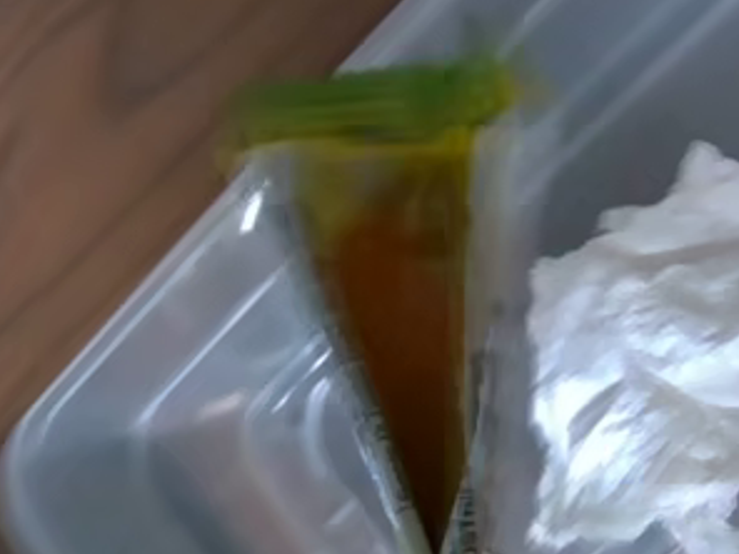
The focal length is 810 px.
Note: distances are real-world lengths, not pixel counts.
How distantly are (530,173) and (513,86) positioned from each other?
0.028 meters

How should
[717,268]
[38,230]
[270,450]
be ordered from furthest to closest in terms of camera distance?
[38,230]
[270,450]
[717,268]

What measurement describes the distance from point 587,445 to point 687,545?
34 millimetres

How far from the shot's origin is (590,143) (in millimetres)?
242

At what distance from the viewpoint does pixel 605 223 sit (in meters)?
0.200

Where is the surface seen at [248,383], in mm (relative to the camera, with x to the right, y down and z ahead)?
(-40, 36, 275)

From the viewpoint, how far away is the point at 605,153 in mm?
240

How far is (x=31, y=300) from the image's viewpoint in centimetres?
31.4

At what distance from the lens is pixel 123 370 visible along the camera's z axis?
294 millimetres

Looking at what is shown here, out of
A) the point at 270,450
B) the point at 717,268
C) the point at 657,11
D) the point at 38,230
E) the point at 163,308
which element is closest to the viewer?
the point at 717,268

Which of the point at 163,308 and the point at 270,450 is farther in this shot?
the point at 163,308

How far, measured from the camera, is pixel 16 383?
31.2cm

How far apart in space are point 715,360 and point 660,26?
0.359 ft

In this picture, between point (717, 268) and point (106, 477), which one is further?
point (106, 477)

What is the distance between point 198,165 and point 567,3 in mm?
136

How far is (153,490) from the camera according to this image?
0.284 m

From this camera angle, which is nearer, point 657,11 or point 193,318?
point 657,11

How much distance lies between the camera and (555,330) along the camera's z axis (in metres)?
0.202

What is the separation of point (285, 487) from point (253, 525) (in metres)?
0.018

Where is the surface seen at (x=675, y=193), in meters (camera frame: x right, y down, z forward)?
(0.075, -0.020, 0.194)

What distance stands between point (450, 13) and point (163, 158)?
0.113 meters

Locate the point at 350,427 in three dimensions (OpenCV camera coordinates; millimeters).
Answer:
(-6, 49, 259)

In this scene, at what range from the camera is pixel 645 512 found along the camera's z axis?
189 mm
